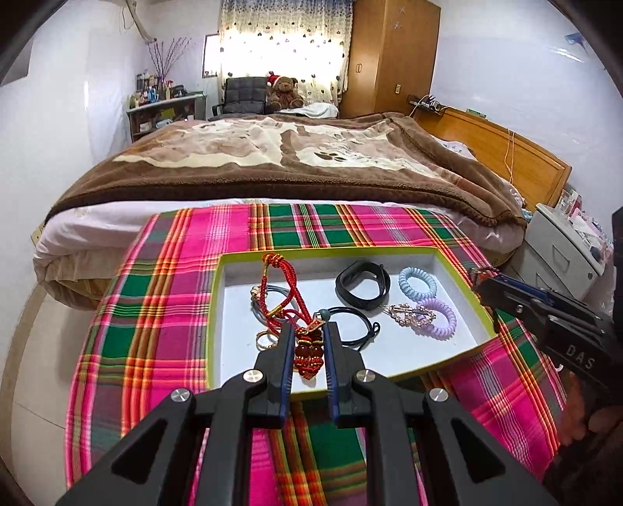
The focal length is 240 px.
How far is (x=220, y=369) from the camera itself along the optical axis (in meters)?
0.180

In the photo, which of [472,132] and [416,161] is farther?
[472,132]

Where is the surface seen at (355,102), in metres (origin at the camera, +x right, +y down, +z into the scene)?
(0.452, -1.572, 1.850)

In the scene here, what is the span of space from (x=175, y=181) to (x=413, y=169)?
2.867 feet

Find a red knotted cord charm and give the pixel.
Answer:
(307,350)

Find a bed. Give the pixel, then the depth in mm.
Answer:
(292,164), 690 mm

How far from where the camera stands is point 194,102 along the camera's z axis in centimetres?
168.3

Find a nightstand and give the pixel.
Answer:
(564,249)

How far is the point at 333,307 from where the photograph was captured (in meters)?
0.239

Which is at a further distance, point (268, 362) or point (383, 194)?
point (383, 194)

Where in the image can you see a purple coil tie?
[442,317]

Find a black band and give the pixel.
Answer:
(361, 286)

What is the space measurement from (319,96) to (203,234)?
2498 millimetres

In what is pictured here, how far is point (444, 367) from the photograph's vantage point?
198 millimetres

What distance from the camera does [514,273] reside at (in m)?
0.733

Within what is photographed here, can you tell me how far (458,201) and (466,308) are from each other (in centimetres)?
48.1

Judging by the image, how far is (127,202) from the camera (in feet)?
1.400

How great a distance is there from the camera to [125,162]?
549mm

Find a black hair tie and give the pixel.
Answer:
[352,323]

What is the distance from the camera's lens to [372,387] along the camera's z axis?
0.072 m

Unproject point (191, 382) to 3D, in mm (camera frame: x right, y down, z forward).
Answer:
(-97, 96, 167)

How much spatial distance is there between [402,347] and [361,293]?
3.03 inches
